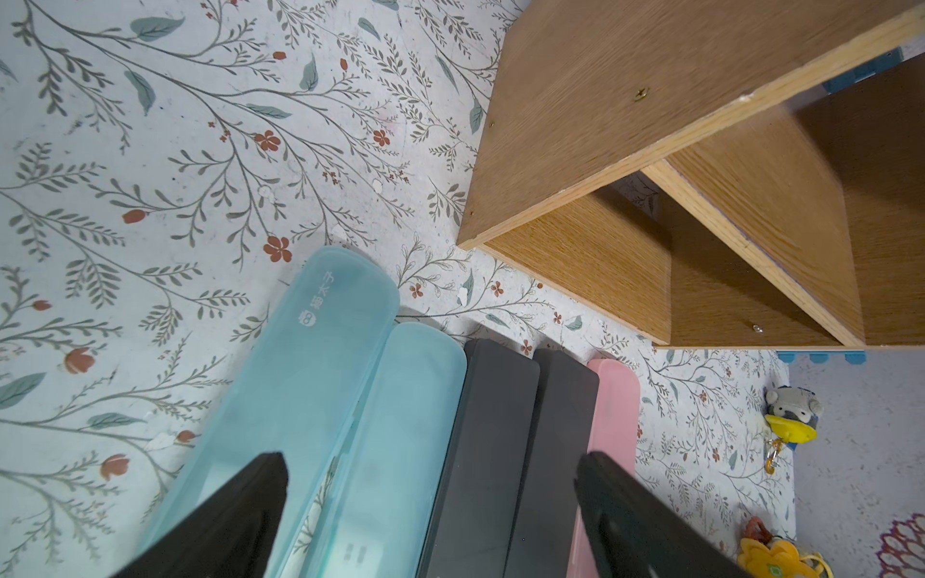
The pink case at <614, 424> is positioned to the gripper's right.
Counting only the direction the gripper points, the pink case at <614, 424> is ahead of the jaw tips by 187 mm.
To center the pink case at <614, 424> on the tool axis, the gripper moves 190 mm right and 196 mm down.
